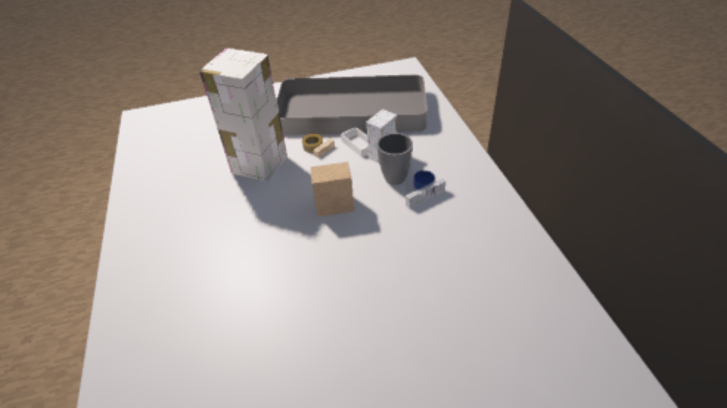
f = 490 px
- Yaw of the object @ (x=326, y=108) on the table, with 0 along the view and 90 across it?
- 86 deg.
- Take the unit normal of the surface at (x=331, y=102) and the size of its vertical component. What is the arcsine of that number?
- 90 deg.
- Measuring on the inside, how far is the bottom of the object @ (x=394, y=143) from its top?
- 9 centimeters.
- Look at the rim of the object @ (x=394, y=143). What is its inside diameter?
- 7 centimeters.
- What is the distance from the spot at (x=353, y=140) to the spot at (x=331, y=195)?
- 25 centimeters.
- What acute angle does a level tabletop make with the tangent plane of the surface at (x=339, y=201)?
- 90 deg.
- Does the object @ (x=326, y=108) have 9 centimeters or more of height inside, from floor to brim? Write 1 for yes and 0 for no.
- 0
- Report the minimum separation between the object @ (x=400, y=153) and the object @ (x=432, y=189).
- 5 centimeters.
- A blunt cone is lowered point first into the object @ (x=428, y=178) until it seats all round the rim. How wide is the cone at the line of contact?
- 4 centimeters.
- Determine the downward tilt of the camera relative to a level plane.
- 45 deg.
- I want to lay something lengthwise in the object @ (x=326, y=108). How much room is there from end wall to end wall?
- 36 centimeters.
